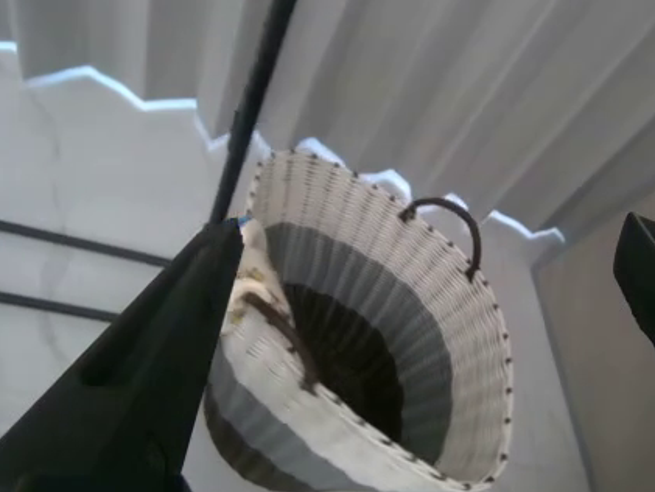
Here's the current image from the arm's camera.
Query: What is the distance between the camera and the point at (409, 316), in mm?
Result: approx. 881 millimeters
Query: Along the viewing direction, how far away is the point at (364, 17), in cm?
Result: approx. 110.3 centimeters
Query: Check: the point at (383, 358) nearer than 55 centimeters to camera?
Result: no
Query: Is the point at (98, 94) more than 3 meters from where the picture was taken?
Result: no
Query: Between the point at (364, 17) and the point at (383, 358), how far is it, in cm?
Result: approx. 72.8 centimeters
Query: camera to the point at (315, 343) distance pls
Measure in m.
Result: approx. 1.017 meters
